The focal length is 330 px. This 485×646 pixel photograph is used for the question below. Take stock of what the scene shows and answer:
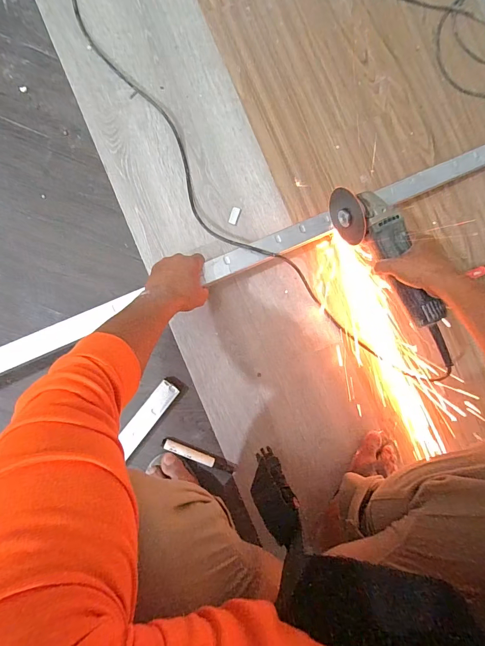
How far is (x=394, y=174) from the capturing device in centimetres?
69.6

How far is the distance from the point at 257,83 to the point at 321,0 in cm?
23.2

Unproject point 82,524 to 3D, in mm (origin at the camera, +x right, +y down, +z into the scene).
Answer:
(-99, 125, 208)

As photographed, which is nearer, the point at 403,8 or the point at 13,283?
the point at 13,283

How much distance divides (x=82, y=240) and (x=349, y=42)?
686 millimetres

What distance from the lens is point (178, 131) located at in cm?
65.7

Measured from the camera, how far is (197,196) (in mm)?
659

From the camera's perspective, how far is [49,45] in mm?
644

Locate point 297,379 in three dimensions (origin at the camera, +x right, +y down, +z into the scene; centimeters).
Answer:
(10.9, 11.2, 66.0)

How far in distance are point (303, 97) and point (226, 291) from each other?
43.4 cm

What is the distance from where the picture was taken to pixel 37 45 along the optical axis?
2.095 ft

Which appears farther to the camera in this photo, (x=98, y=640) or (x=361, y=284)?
(x=361, y=284)

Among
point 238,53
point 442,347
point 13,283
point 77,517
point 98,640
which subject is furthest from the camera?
point 238,53

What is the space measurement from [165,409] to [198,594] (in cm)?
37.1

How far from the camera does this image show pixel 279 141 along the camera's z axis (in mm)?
678

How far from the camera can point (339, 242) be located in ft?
2.063

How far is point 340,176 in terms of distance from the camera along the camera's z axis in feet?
2.267

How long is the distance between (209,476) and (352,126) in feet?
2.495

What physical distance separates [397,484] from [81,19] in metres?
0.957

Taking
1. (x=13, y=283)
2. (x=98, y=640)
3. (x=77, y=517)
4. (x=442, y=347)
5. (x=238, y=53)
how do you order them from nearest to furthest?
(x=98, y=640) < (x=77, y=517) < (x=442, y=347) < (x=13, y=283) < (x=238, y=53)

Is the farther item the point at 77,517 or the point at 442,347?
the point at 442,347

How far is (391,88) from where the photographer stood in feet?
2.317

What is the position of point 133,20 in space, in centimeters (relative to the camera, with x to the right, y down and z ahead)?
(-21.4, -59.4, 65.8)
